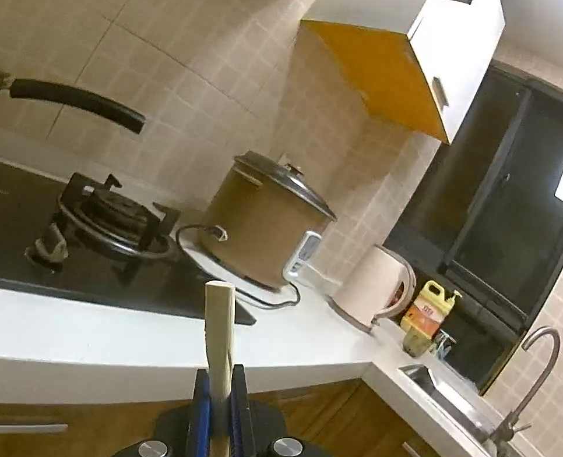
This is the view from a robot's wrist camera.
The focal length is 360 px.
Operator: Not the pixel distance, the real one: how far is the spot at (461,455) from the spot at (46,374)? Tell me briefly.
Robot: approx 0.770 m
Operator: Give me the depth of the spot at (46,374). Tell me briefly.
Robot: 0.203 m, roughly.
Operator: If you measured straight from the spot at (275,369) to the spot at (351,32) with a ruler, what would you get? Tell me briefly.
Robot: Roughly 0.852 m.
